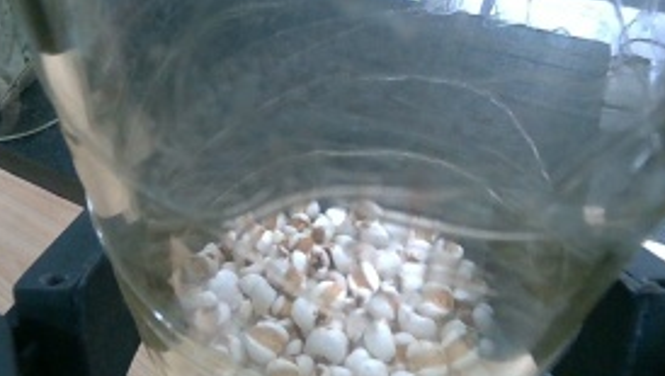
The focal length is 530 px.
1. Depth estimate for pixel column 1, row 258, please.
40.1 centimetres.
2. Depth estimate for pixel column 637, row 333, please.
7.5 centimetres.
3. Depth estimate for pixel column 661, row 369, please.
7.6 centimetres.
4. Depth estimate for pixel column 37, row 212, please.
43.8 centimetres.
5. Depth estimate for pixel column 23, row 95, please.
18.8 centimetres.
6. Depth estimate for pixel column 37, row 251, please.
40.9 centimetres.
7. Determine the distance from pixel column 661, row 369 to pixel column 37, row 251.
43.9 centimetres.
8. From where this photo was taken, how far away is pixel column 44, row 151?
18.9 centimetres.
